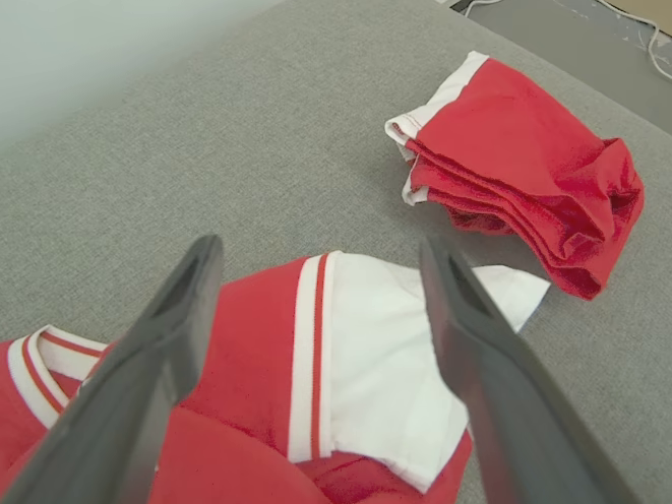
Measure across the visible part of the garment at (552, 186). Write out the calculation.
True span ~ 15.5 cm
Opposite edges: (413, 109), (630, 230)
Span in pixels = sqrt((630 - 413)**2 + (230 - 109)**2) = 248 px
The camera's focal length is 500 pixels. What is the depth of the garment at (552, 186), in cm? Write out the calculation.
Distance from the camera = focal length * true span / span in pixels = 500 * 15.5 / 248 = 31.2 cm
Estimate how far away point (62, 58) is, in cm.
47.8
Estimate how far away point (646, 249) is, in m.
0.351
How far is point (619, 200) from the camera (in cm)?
32.8
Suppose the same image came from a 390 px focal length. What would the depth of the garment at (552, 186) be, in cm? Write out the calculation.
Distance from the camera = focal length * true span / span in pixels = 390 * 15.5 / 248 = 24.4 cm
